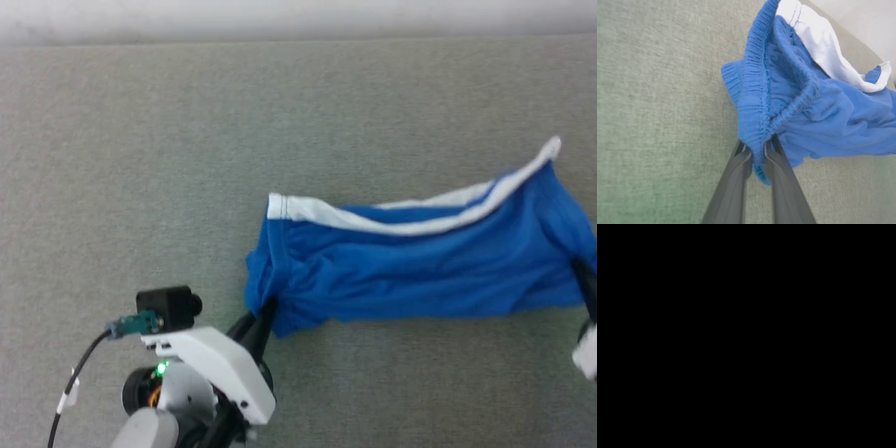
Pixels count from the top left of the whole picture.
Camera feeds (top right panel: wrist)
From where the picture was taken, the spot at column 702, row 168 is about 10.6 centimeters away.
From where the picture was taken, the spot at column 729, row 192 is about 6.0 centimeters away.
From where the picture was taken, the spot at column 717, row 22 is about 14.2 centimeters away.
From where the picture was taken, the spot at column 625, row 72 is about 9.9 centimeters away.
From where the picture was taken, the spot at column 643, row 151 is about 9.4 centimeters away.
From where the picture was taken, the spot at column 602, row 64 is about 9.5 centimeters away.
